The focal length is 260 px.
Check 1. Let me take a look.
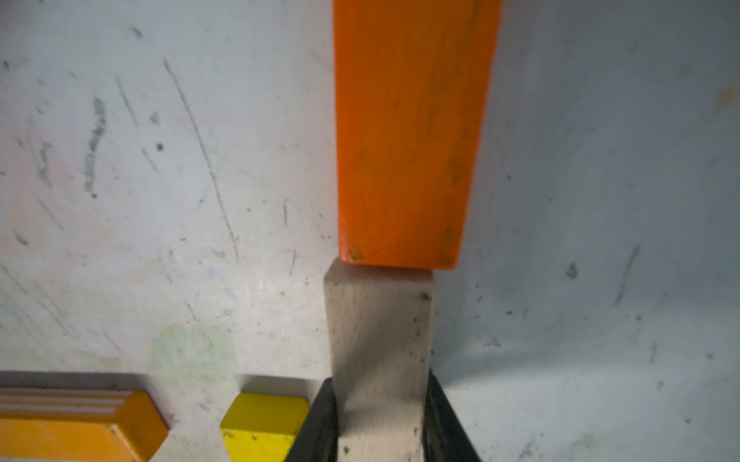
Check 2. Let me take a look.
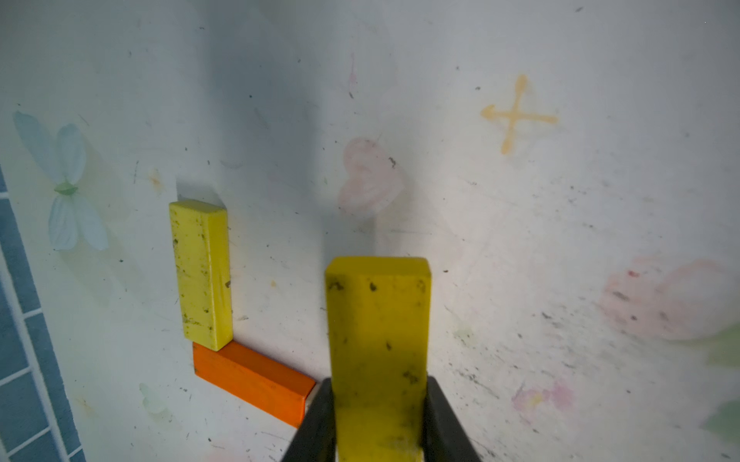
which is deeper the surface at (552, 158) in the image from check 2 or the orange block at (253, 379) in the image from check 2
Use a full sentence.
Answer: Of the surface at (552, 158) in the image from check 2 and the orange block at (253, 379) in the image from check 2, the more remote from the camera is the orange block at (253, 379) in the image from check 2.
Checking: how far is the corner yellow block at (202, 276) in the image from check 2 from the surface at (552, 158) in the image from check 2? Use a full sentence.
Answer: Measured in 3D, the distance from the corner yellow block at (202, 276) in the image from check 2 to the surface at (552, 158) in the image from check 2 is 18.7 cm.
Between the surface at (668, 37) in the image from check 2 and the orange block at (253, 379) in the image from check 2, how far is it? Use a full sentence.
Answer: The orange block at (253, 379) in the image from check 2 and the surface at (668, 37) in the image from check 2 sit about 23.9 cm from each other.
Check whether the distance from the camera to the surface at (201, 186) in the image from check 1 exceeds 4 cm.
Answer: yes
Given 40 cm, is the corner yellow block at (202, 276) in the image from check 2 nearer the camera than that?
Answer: yes
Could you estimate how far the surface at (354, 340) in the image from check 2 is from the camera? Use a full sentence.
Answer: The range from the camera to the surface at (354, 340) in the image from check 2 is 7.3 cm.
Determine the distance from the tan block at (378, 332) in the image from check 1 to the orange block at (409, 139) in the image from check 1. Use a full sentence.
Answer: Measured in 3D, the distance from the tan block at (378, 332) in the image from check 1 to the orange block at (409, 139) in the image from check 1 is 4.5 cm.
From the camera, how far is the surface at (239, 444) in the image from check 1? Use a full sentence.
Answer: The surface at (239, 444) in the image from check 1 is at a depth of 9.8 cm.
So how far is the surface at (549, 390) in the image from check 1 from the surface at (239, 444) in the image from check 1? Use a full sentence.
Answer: The distance of the surface at (549, 390) in the image from check 1 from the surface at (239, 444) in the image from check 1 is about 11.5 cm.
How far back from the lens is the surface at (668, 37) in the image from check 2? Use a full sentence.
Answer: The z-distance from the camera to the surface at (668, 37) in the image from check 2 is 8.2 cm.
